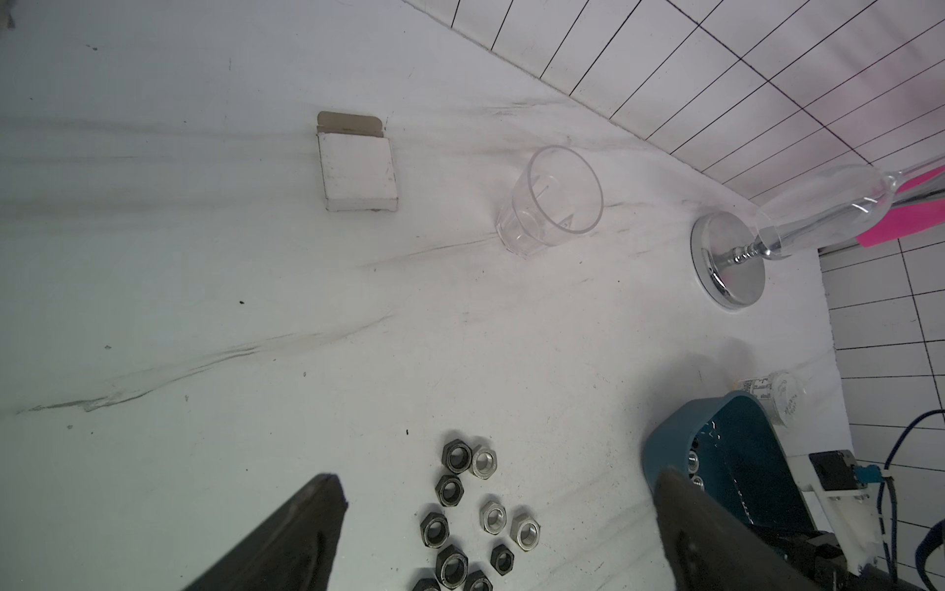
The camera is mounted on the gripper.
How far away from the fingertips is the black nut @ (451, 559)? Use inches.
Distance is 9.0 inches.
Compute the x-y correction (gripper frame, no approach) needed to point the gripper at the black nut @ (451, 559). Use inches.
Move the gripper 1.1 inches to the left and 8.3 inches down.
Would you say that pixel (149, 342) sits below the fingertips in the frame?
No.
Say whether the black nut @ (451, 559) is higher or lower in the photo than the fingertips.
The black nut @ (451, 559) is lower in the photo.
